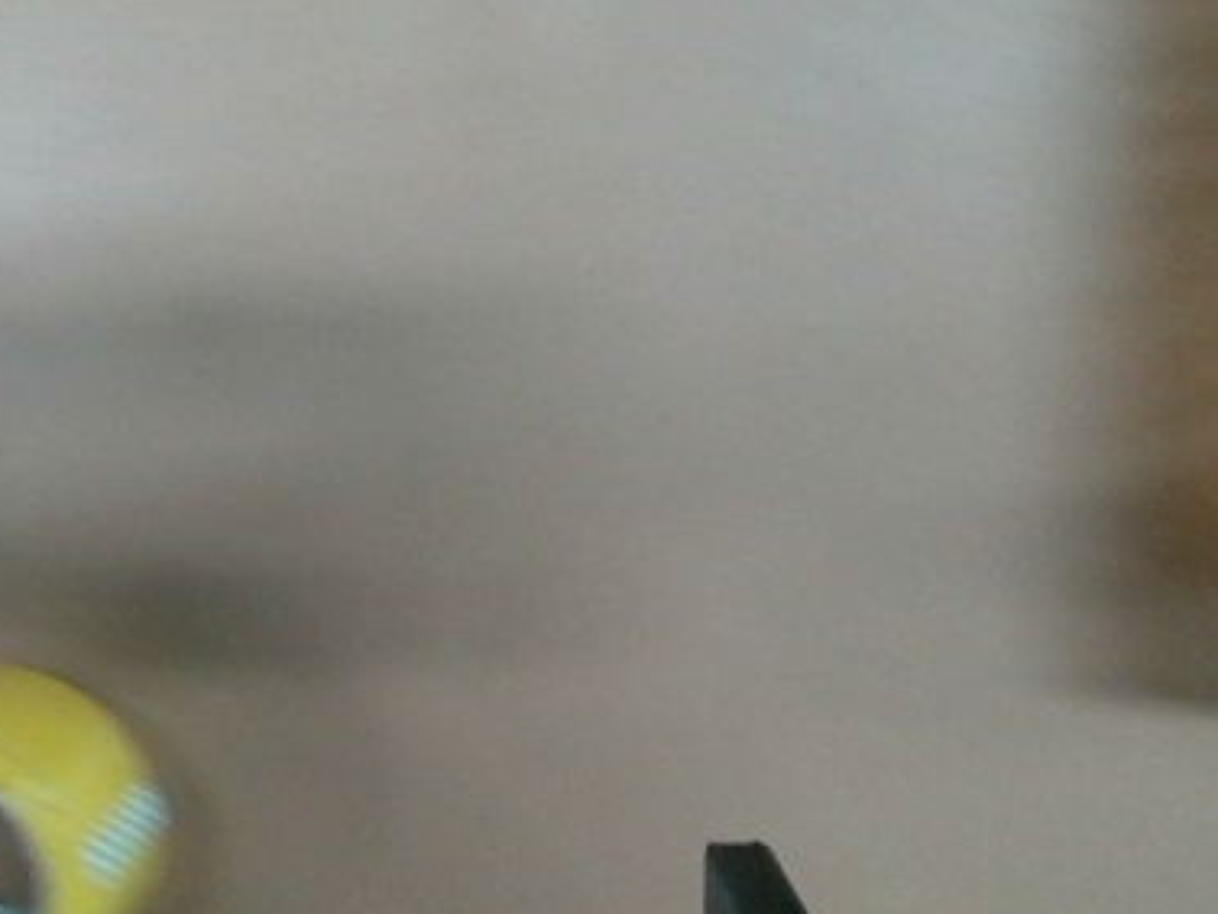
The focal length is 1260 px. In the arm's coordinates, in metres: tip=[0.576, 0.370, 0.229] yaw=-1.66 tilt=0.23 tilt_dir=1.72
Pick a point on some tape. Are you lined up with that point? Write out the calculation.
Tape: pixel (79, 792)
Spot straight below the gripper: (545, 485)
Offset right in the image ≈ -0.125 m
Offset up in the image ≈ -0.081 m
Image right, in the arm's axes = (cos(yaw), sin(yaw)) = (cos(-1.66), sin(-1.66)) = (-0.089, -0.996)
Image up, in the arm's axes = (-sin(yaw), cos(yaw)) = (0.996, -0.089)
Move = offset right * image right + offset up * image up = -0.125 * (-0.089, -0.996) + (-0.081) * (0.996, -0.089) = (-0.070, 0.132) m
Goal = tip + move = (0.576, 0.370) + (-0.070, 0.132) = (0.506, 0.502) m
Length of the move = sqrt((-0.070)^2 + 0.132^2) = 0.149 m
Lined up (within 0.02 m)? 0.149 >= 0.02, so no
